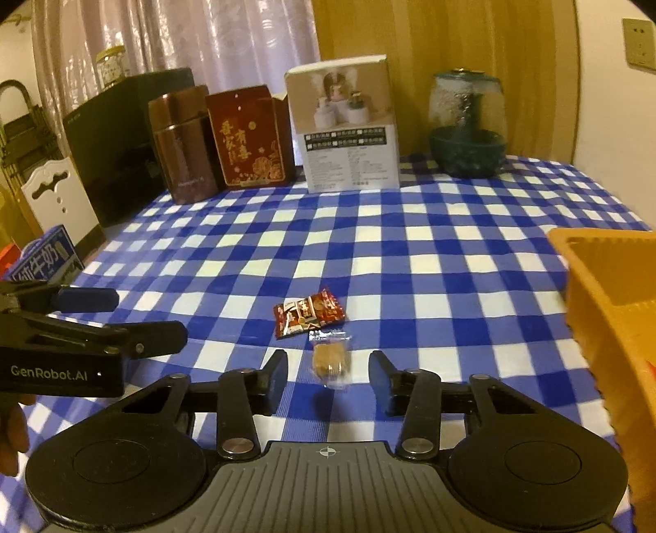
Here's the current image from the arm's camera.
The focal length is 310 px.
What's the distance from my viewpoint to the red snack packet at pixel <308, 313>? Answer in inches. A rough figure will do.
9 inches
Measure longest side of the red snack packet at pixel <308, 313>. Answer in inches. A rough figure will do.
2 inches
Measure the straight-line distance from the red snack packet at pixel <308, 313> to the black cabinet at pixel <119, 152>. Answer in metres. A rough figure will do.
0.72 metres
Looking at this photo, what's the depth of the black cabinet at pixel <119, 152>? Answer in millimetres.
597 millimetres
